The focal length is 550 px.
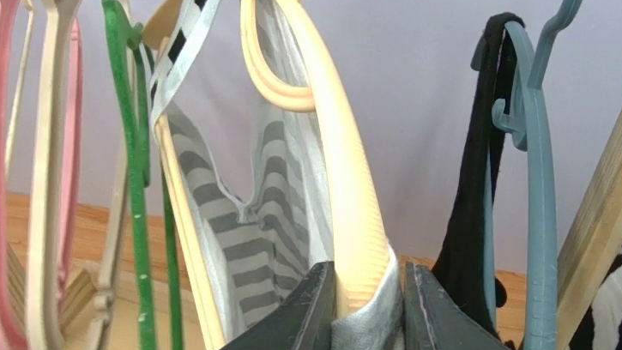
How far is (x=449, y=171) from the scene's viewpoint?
68.4 cm

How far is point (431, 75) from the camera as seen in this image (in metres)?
0.605

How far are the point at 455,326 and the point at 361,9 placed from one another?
0.522 m

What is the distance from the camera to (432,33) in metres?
0.575

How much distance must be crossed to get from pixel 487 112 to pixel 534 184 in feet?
0.441

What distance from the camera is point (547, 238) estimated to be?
18.7 cm

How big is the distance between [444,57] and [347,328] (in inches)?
20.04

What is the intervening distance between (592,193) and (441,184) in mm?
425

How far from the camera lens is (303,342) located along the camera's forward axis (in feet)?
0.303

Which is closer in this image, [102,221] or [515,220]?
[515,220]

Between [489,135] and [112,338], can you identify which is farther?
[112,338]

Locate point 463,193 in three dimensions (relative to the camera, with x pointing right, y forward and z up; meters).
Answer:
(0.097, 0.341, -0.012)

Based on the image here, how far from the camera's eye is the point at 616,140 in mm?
244

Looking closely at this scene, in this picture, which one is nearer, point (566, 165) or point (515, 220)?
point (566, 165)

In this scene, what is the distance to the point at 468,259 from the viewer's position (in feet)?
1.039

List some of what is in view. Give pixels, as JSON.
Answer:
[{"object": "blue hanger", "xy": [538, 165]}, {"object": "cream hanger", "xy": [341, 139]}]

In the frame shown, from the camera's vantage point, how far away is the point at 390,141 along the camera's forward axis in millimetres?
675

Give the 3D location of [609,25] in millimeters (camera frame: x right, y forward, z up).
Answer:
(289, 516, 145)
